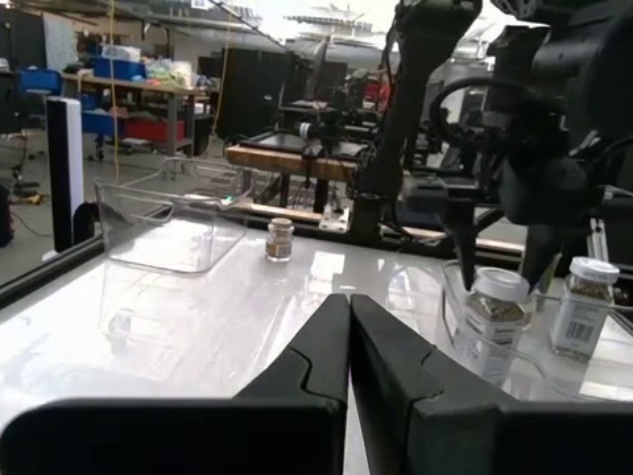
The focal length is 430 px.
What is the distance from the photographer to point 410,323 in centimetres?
51.2

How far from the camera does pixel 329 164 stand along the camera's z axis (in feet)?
5.66

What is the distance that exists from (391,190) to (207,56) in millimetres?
3811

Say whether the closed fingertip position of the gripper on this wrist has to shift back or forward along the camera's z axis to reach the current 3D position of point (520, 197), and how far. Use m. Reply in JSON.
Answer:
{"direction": "forward", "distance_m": 0.202}

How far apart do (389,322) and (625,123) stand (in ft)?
0.82

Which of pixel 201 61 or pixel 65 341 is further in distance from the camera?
pixel 201 61

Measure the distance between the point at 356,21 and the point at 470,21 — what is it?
132.69 inches

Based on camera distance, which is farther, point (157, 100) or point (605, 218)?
point (157, 100)

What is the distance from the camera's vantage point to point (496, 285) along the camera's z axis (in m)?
0.34

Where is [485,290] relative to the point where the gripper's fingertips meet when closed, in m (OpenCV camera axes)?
(0.127, 0.023, 0.235)

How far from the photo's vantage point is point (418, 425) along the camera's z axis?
0.06 meters

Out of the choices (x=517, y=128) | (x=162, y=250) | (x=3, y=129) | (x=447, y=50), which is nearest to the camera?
(x=517, y=128)

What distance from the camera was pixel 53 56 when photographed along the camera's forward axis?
3.57 metres

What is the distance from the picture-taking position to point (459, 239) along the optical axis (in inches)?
14.39

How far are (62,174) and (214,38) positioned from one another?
98.79 inches

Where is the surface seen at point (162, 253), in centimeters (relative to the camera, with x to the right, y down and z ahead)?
(-22.1, 2.4, 61.0)

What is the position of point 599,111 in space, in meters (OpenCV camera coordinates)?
(0.165, -0.073, 0.248)

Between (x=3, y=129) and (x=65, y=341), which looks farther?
(x=3, y=129)

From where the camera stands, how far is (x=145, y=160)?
13.343 ft

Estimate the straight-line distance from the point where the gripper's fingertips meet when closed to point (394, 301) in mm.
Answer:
467

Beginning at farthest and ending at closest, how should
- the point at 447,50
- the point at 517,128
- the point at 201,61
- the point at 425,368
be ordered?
the point at 201,61 → the point at 447,50 → the point at 517,128 → the point at 425,368

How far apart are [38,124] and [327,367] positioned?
14.401 ft

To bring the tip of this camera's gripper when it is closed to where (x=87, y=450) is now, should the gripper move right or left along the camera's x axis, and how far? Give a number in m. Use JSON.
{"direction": "left", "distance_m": 0.028}

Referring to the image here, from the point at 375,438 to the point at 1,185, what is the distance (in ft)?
9.93

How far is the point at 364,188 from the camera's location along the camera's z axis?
0.72 metres

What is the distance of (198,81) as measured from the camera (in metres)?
4.04

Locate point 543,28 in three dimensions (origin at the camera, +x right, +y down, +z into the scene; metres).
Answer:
(0.163, -0.149, 0.305)
